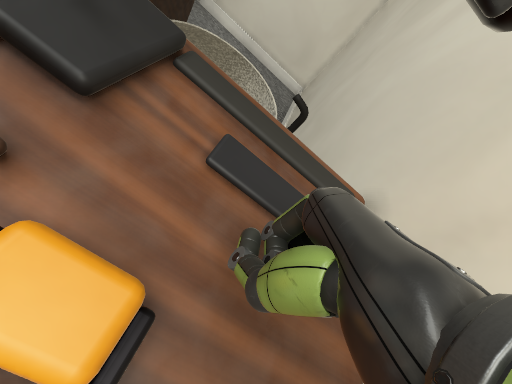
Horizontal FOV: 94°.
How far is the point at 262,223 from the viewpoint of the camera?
0.277m

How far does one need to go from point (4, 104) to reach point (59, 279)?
0.165 m

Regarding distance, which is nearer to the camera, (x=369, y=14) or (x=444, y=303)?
(x=444, y=303)

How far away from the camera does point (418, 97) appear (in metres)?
0.542

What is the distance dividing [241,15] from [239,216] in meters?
2.154

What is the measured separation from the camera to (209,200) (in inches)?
9.82

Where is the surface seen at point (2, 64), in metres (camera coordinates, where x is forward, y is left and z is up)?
(0.194, 0.206, 0.104)

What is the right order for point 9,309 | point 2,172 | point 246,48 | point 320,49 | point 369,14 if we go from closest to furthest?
point 9,309
point 2,172
point 369,14
point 320,49
point 246,48

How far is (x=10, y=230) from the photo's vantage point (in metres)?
0.108

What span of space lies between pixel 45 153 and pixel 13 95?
0.056 m

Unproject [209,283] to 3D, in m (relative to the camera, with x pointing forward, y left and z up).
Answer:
(0.210, 0.041, -0.081)

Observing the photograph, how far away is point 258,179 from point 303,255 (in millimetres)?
194

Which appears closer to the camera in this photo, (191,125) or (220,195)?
(220,195)

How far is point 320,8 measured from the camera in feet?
5.567

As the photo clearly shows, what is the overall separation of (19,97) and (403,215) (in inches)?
18.35

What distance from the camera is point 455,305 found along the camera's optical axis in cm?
6.2

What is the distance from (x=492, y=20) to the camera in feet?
0.512

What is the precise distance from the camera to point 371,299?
0.233 ft

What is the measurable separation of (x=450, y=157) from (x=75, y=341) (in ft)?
1.551

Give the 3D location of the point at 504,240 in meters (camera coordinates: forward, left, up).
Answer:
(0.245, -0.255, -0.050)

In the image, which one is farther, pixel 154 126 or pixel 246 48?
pixel 246 48

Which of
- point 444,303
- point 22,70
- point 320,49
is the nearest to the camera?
point 444,303

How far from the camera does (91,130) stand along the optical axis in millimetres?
211
